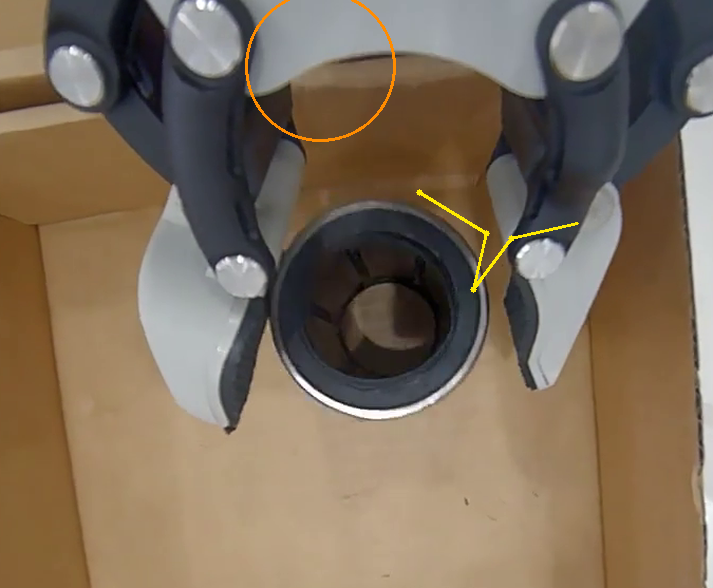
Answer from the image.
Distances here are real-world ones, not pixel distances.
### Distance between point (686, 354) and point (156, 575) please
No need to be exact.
8 inches

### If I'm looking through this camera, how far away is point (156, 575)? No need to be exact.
7 inches

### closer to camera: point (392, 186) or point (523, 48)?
Point (523, 48)

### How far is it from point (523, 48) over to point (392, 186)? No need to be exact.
5 inches

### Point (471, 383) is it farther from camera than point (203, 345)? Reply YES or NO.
YES

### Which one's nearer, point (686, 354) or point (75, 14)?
Point (75, 14)

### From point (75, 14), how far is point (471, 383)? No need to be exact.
6 inches

